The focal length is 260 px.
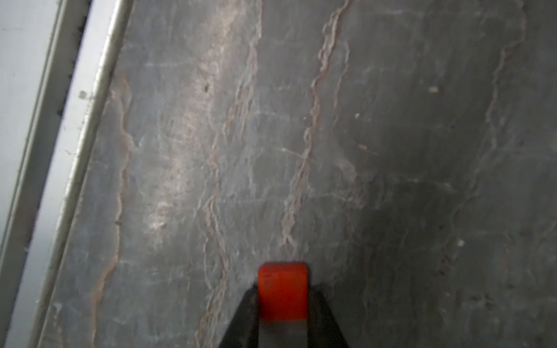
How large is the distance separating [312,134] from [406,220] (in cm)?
4.4

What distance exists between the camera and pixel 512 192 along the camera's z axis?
0.087 metres

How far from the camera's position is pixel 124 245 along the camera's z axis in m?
0.100

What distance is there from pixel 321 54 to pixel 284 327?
0.095 metres

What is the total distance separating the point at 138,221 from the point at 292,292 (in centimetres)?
6.1

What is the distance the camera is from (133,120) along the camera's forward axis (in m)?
0.091

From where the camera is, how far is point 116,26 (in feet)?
0.279

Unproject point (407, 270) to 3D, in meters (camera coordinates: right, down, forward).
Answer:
(0.048, 0.033, 0.095)

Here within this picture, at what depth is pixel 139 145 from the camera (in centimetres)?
9.3

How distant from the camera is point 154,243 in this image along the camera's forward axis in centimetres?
9.9

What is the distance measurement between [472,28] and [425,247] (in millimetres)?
71

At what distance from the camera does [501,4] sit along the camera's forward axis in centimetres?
7.6

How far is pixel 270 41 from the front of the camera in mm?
83

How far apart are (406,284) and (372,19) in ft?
0.290

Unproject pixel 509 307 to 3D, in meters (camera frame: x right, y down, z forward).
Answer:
(0.087, 0.046, 0.096)

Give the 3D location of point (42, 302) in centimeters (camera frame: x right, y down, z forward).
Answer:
(-9.1, 4.6, 10.7)

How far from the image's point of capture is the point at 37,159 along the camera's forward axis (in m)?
0.096

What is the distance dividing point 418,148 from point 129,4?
4.21 inches
